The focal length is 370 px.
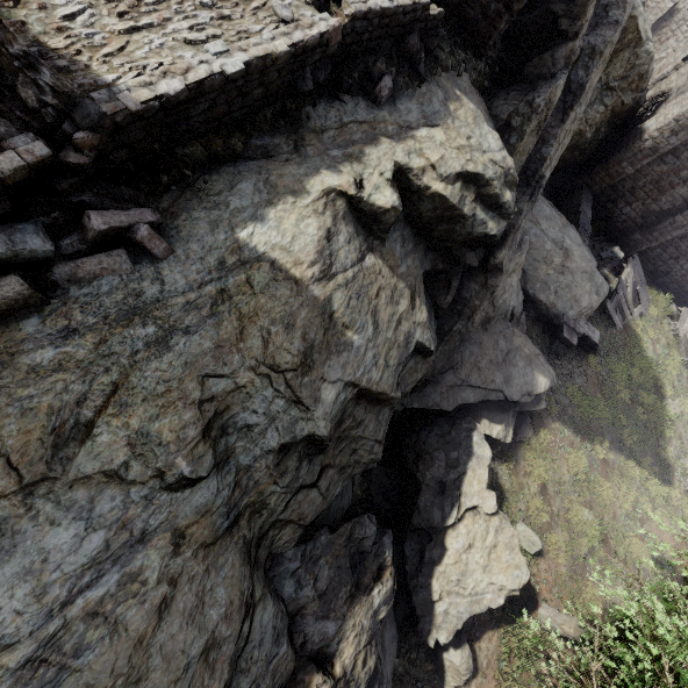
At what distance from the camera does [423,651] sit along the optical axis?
9.48m

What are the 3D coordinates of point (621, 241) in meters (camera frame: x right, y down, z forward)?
(16.85, -6.27, 22.51)

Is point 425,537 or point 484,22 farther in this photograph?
point 425,537

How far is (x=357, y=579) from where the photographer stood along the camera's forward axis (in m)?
6.02

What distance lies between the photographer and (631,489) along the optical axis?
51.7 feet

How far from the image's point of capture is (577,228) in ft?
62.6

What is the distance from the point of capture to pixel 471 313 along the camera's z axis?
913 cm

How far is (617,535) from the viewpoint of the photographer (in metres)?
14.3

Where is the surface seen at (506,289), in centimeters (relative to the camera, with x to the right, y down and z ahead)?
(518, -173, 1185)

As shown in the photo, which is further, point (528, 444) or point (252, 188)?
point (528, 444)

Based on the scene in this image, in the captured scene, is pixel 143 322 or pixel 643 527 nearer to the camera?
pixel 143 322

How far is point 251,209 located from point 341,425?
3.11 meters

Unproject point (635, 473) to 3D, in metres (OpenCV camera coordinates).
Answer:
(12.61, 5.60, 16.11)

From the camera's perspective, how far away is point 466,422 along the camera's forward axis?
34.9ft

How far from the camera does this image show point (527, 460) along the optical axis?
43.9 ft

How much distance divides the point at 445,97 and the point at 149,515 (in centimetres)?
797

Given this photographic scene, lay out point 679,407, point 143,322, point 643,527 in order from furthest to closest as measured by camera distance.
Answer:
1. point 679,407
2. point 643,527
3. point 143,322

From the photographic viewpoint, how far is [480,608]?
28.0ft

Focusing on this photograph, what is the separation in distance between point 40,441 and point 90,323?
41.3 inches

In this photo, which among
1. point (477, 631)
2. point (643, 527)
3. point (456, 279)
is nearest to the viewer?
point (456, 279)

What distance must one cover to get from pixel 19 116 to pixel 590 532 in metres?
17.5

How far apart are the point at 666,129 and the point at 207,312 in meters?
23.2

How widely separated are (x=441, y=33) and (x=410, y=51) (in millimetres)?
1027
